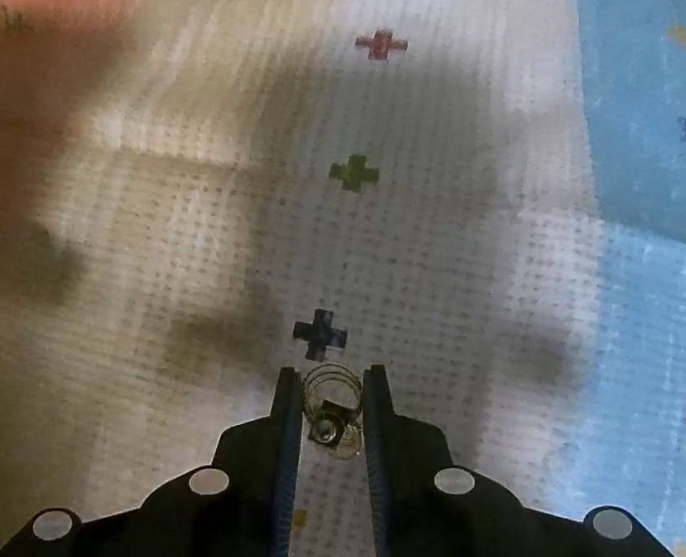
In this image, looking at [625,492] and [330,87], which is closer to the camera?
[625,492]

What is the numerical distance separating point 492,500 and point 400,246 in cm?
9.7

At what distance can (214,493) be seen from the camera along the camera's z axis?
76mm

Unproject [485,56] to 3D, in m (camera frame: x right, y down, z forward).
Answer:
(0.056, -0.086, 0.181)

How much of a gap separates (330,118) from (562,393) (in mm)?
120

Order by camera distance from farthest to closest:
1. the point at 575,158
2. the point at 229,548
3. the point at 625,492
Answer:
the point at 575,158 > the point at 625,492 > the point at 229,548

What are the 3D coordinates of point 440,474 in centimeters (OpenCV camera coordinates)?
(1.6, 3.3, 8.1)

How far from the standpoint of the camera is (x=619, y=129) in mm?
172

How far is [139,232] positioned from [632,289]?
0.550 feet

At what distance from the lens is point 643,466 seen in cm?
13.9

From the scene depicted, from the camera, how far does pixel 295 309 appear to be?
6.15 inches

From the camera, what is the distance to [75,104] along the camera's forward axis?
0.179 m

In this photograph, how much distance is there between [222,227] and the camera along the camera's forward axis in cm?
16.3

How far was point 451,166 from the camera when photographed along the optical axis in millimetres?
166

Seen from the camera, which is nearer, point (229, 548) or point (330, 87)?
point (229, 548)

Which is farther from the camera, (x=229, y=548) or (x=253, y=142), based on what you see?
(x=253, y=142)

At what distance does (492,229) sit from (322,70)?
0.085 metres

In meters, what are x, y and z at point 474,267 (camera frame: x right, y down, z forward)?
(0.041, -0.003, 0.156)

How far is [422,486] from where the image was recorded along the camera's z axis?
8.1cm

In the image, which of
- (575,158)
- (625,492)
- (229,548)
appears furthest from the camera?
(575,158)

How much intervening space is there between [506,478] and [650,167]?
12.6cm

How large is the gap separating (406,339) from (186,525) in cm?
9.6

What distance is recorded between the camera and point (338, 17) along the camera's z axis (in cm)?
18.7
